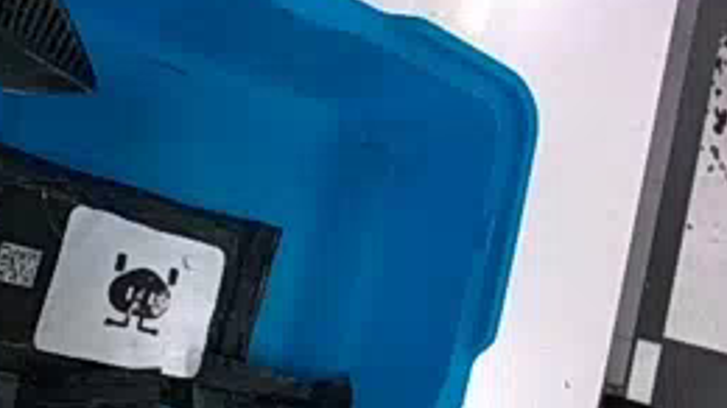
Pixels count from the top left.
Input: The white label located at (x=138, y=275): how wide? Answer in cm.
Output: 6.4 cm
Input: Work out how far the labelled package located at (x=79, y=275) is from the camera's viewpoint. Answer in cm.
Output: 23.5 cm
